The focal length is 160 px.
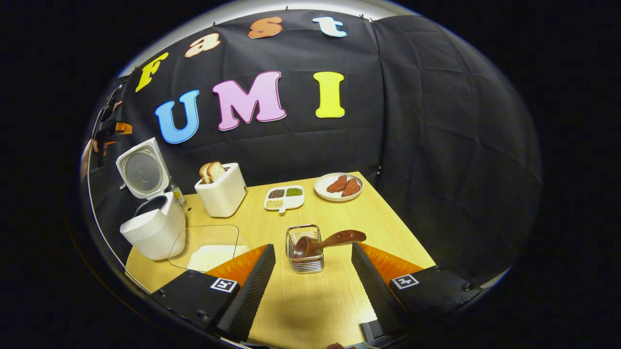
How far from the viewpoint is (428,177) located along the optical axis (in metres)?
0.64

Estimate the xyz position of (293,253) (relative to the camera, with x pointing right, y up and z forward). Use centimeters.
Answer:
(-3.6, -18.8, 28.9)

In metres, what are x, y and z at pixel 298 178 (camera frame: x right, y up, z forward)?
(-0.068, -0.025, 0.895)

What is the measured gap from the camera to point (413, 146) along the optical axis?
0.70 metres

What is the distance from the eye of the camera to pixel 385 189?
97.1cm

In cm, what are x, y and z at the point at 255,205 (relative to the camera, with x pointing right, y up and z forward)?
(-22.3, -14.1, 59.1)

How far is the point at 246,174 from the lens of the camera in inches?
32.16

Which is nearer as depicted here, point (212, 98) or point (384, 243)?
point (384, 243)

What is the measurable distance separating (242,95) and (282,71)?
0.25 metres

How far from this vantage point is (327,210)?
1.712 ft

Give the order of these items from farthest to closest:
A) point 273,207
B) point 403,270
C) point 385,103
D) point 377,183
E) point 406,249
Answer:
1. point 377,183
2. point 385,103
3. point 273,207
4. point 406,249
5. point 403,270

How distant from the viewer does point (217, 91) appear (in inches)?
23.28

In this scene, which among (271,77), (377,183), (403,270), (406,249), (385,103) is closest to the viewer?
(403,270)

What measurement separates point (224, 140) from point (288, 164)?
1.260 ft

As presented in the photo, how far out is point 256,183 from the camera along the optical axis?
85.2 cm

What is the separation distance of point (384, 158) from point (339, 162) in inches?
12.22

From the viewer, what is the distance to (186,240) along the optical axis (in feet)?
1.01

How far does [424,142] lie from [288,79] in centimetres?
78.7

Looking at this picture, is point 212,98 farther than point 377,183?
No

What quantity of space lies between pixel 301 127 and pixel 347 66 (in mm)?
515

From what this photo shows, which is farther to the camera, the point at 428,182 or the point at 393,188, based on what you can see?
the point at 393,188

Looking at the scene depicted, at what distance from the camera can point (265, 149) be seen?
2.585 feet

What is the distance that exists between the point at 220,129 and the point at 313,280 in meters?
0.83
